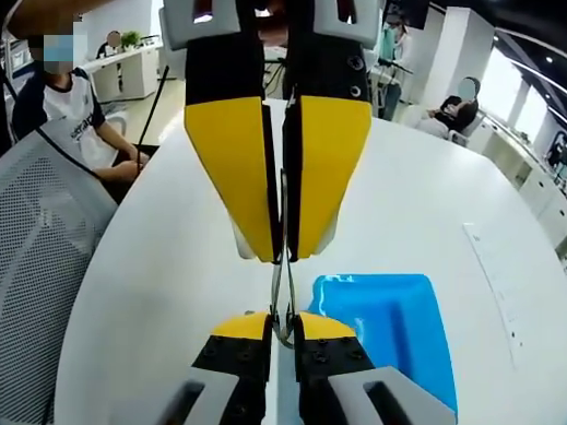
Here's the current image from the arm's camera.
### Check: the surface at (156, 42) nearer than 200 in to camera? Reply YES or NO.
YES

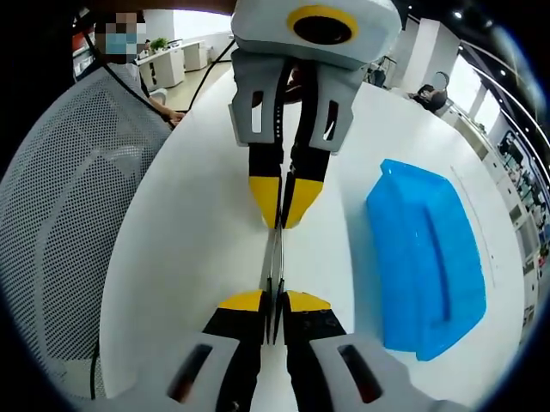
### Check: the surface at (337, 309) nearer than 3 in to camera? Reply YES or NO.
NO

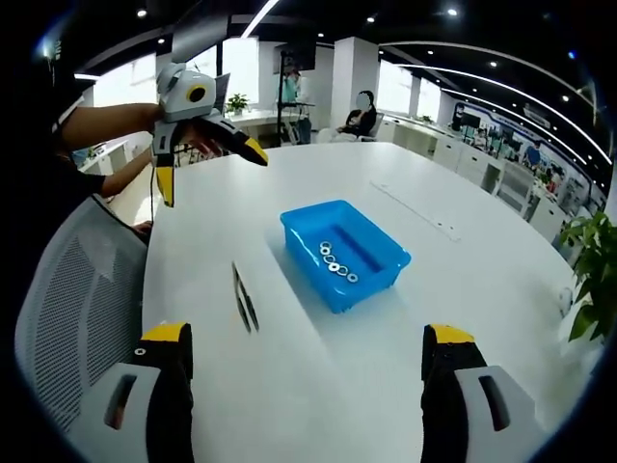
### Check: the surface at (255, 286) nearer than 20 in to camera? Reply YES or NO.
YES

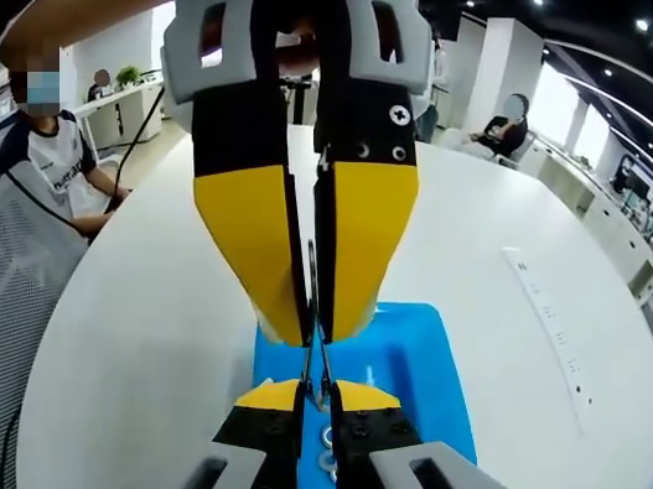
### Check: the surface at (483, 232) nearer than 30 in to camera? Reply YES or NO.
YES

